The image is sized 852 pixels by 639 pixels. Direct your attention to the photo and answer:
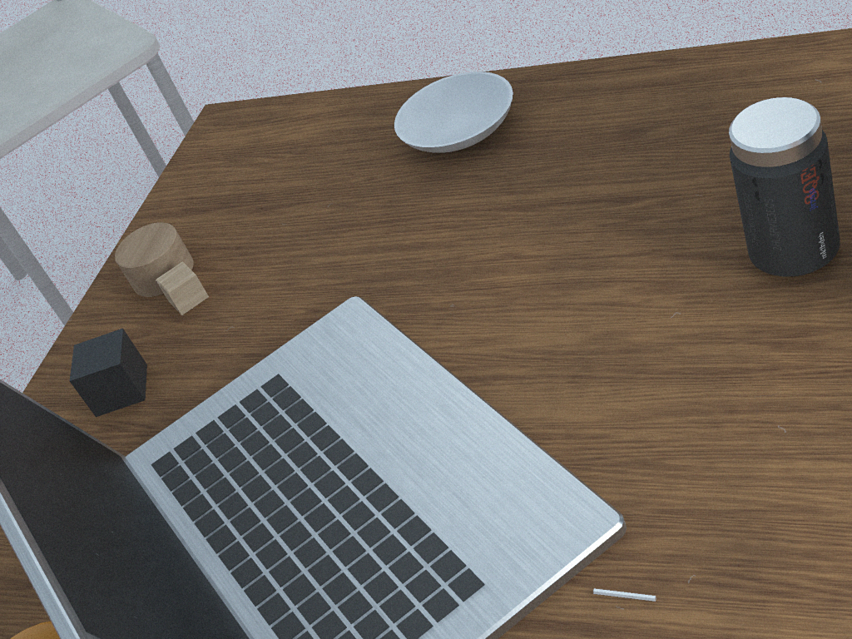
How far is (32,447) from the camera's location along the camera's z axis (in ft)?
2.41

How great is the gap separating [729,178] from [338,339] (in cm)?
31.4

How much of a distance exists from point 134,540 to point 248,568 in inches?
3.34

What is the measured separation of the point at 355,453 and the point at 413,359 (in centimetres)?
8.8

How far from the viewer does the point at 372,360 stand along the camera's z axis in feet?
2.92

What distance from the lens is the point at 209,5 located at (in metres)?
3.35

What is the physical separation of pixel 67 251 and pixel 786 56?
1976 millimetres

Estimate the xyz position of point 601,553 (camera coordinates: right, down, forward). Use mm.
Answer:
(102, 136, 724)

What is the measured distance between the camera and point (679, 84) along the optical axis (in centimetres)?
103.3

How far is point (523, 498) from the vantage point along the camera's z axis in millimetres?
756

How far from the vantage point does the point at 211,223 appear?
110.6 cm

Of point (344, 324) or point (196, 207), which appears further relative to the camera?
point (196, 207)

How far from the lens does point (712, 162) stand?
94.7cm

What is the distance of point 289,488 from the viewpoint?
82.2 cm

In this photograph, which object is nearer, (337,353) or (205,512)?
(205,512)

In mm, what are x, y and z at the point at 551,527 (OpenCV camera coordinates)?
(74, 123, 733)
